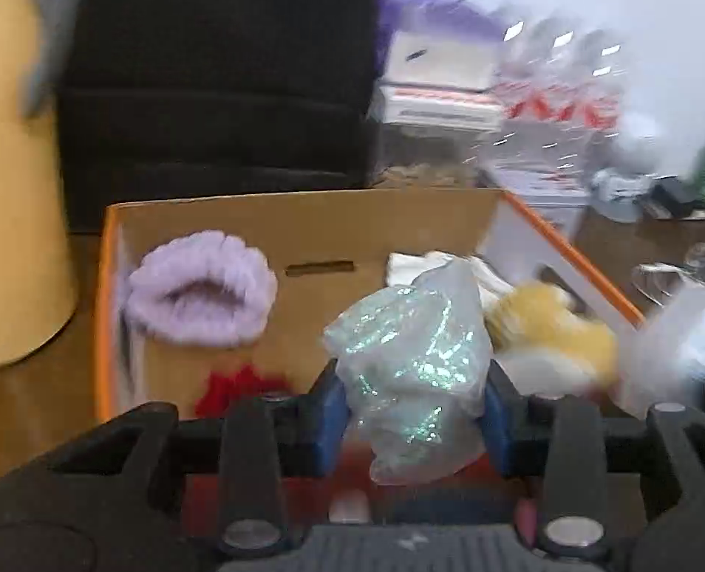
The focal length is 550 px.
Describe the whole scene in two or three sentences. A dark two-jawed gripper holds a crinkled, shimmering whitish item over an open box with orange edges on a brown surface. Inside the box are a fluffy purple ring, something red, and some yellow and white items. Behind it are a black panel-like object, stacked boxes and clear bottles with red and white labels, with something tall and yellow on the left.
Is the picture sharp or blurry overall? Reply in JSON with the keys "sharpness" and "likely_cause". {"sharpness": "blurry", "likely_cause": "motion"}
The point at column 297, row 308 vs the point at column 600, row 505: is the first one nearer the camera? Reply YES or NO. NO.
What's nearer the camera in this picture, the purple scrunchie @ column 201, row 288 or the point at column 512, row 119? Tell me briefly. It's the purple scrunchie @ column 201, row 288.
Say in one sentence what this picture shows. A black gripper holds a shiny, iridescent item in front of an open cardboard box with a few soft-looking things inside.
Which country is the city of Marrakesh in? Marrakesh is in Morocco.
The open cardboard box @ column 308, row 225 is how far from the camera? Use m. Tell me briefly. Roughly 0.415 m from the viewpoint.
